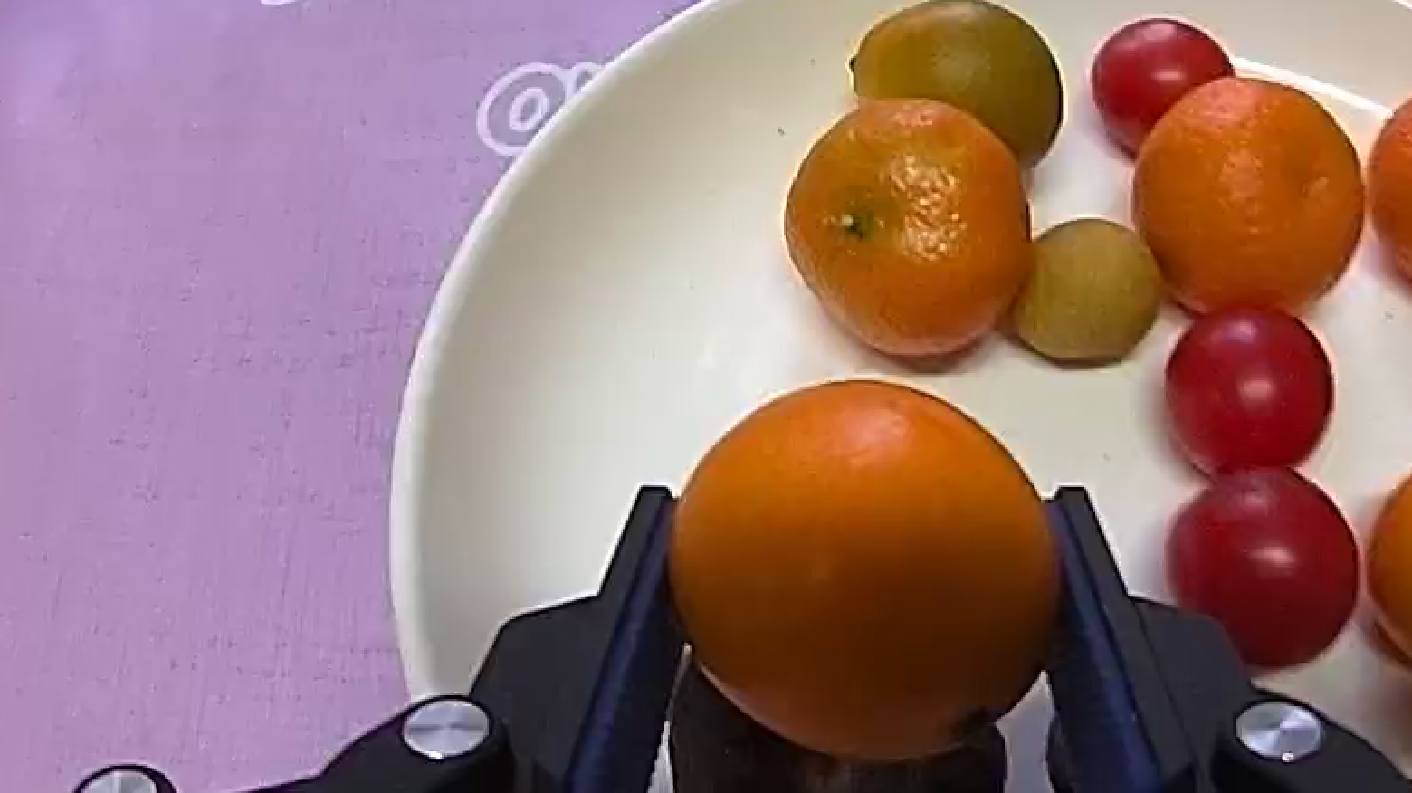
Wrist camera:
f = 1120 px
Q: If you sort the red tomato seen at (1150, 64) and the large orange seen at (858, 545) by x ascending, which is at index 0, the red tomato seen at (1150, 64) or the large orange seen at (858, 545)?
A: the large orange
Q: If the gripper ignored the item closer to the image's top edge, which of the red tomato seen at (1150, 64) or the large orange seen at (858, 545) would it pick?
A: the large orange
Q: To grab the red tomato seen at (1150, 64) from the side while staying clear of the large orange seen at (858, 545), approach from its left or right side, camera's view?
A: right
